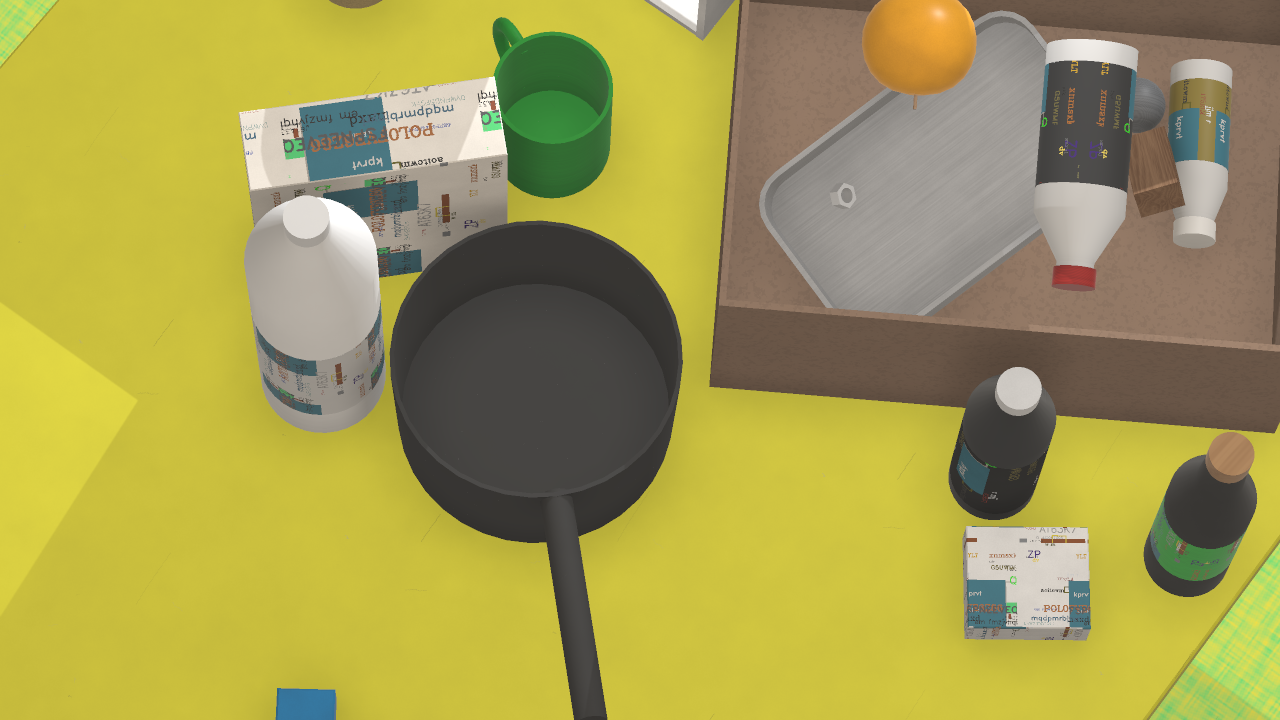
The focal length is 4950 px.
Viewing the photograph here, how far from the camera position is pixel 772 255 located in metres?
3.522

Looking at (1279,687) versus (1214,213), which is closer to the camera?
(1214,213)

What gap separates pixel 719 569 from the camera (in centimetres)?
344.7

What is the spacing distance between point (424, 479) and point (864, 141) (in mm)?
396

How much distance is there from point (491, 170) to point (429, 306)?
14.4cm

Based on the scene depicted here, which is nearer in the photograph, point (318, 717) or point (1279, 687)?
point (318, 717)

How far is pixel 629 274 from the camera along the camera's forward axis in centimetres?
342.6

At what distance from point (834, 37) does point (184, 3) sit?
47.0 centimetres

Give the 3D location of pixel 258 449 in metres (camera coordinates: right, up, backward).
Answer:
(-0.267, -0.063, -3.468)

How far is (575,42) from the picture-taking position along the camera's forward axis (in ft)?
11.367

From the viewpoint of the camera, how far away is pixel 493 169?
10.984 ft

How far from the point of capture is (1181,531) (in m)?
3.330

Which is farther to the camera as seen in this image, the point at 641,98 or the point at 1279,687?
the point at 1279,687

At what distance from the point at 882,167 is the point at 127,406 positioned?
0.558 m

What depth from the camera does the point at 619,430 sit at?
3.475m

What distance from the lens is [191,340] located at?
137.52 inches

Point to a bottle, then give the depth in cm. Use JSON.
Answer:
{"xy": [316, 313], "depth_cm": 324.9}

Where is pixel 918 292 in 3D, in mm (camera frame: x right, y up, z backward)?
(197, 48, -3494)
